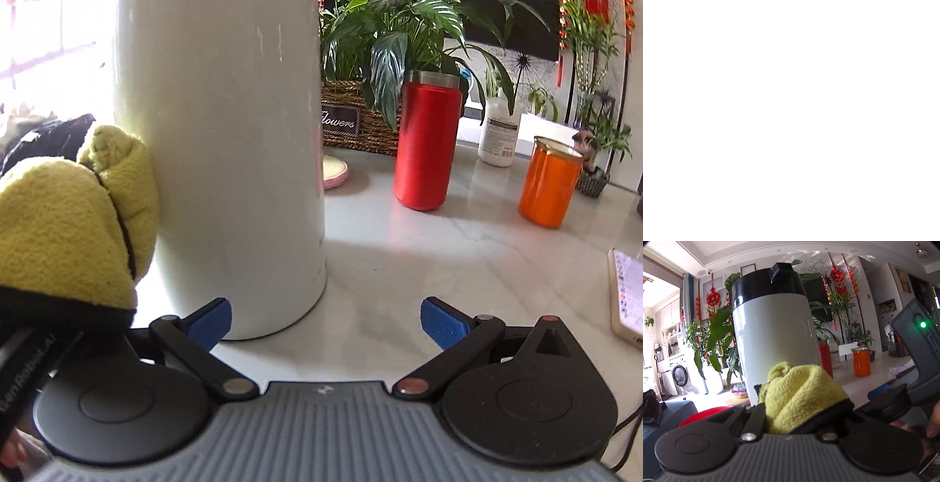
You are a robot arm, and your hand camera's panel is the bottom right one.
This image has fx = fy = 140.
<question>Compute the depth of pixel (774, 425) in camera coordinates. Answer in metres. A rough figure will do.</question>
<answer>0.08 metres.</answer>
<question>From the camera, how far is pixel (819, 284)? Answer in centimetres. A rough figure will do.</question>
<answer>215 centimetres.</answer>
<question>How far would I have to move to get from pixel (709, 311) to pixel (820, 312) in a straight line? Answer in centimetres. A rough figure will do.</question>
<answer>212 centimetres.</answer>
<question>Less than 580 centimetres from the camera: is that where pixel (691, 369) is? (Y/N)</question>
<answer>Y.</answer>
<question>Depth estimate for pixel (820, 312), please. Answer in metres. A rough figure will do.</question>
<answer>2.26 metres.</answer>
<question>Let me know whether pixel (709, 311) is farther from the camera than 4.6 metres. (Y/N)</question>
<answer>N.</answer>
